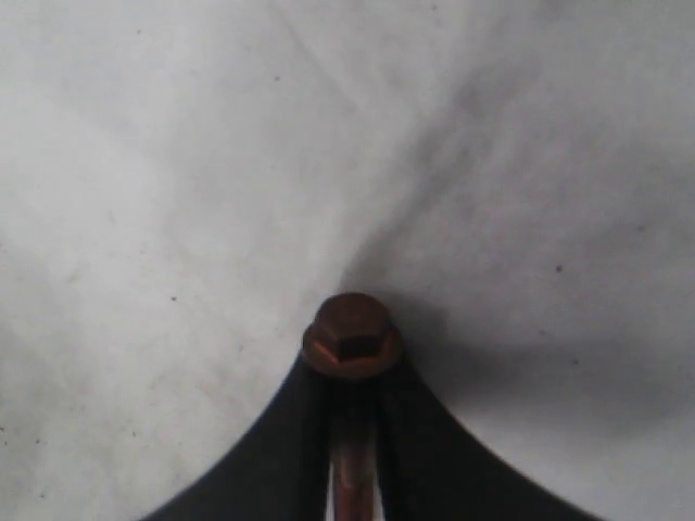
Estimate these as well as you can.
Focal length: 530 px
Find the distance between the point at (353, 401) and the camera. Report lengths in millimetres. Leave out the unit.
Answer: 103
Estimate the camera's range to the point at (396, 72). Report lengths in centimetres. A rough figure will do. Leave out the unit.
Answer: 10
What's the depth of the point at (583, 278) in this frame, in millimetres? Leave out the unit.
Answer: 98
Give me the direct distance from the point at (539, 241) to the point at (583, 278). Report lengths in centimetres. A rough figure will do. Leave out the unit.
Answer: 1
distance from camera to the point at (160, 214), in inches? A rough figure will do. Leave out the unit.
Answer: 5
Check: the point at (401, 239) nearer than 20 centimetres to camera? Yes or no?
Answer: Yes.
